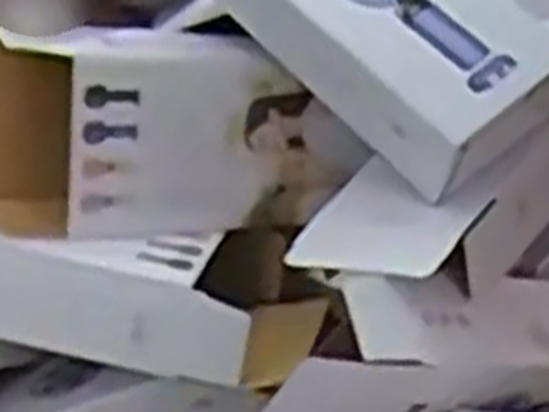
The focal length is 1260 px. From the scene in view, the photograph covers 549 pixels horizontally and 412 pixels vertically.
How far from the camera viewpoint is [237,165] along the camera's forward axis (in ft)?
2.38

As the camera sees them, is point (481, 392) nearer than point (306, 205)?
Yes

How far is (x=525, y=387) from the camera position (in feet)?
2.21

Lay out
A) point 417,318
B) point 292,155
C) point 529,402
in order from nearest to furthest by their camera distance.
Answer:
point 417,318 → point 529,402 → point 292,155

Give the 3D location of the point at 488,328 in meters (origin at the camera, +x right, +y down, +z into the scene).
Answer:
(0.111, 0.064, 0.649)

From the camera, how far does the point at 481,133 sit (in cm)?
63.8

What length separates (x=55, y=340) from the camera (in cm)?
69.1

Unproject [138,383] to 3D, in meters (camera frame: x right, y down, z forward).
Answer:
(-0.073, 0.096, 0.691)

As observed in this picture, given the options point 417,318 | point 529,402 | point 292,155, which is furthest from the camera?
point 292,155

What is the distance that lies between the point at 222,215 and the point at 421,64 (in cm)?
16.3

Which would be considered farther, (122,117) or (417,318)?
(122,117)

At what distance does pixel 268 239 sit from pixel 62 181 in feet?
0.41

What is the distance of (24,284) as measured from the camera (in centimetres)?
68.6

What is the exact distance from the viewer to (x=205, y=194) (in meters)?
0.72

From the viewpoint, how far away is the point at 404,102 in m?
0.62

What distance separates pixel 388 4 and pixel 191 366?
21.6cm

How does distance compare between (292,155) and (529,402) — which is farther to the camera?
(292,155)

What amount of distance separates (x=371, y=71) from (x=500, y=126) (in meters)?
0.08

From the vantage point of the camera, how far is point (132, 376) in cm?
69.0

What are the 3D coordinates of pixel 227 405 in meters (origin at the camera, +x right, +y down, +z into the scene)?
(-0.026, 0.112, 0.712)

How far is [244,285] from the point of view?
29.18 inches

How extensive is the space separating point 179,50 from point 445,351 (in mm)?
219

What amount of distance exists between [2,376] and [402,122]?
0.30 metres
